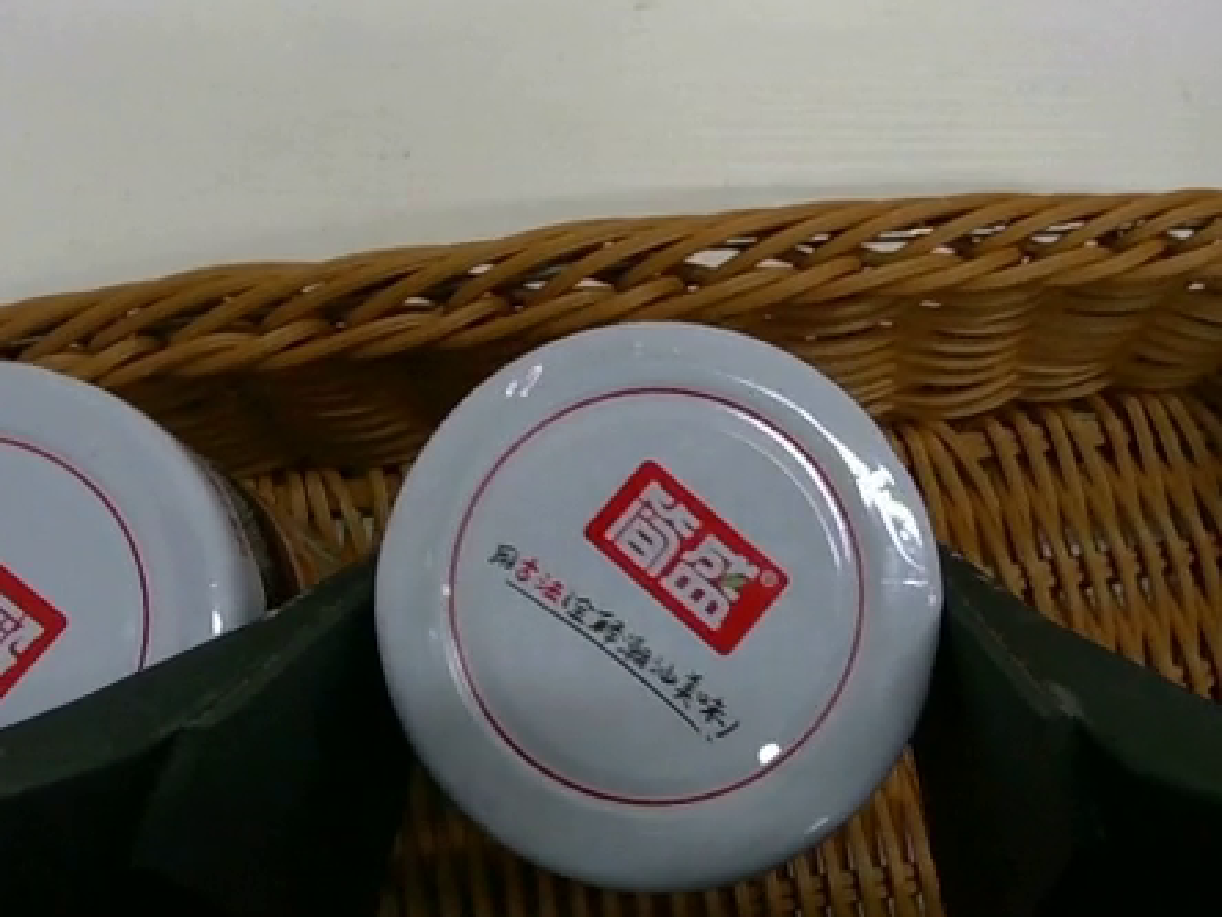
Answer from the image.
Find the depth of the wicker tray @ (x=1212, y=348).
20.8 centimeters
Teleop here, how wide is the white-lidded jar @ (x=656, y=596) so I can set the jaws?
6.1 centimeters
